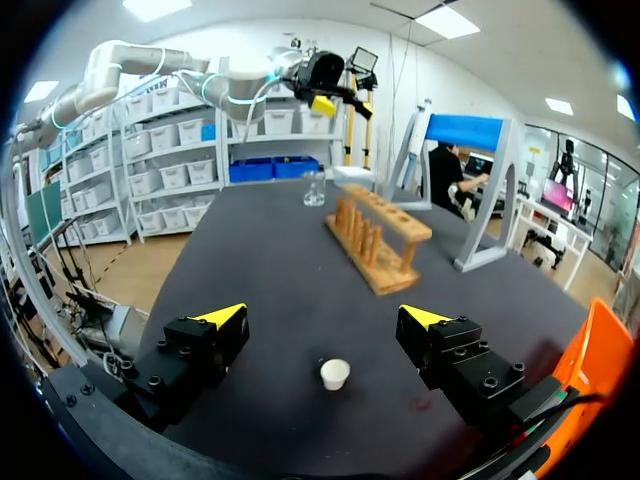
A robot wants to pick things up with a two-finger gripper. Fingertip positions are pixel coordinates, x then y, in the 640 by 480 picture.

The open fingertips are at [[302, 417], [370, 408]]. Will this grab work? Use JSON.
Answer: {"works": false, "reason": "misses"}

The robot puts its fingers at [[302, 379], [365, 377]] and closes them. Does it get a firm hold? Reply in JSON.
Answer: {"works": true}

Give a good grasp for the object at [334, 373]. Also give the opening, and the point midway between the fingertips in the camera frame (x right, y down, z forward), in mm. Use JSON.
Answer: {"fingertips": [[309, 376], [359, 381]], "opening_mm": 44, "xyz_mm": [9, 125, 151]}

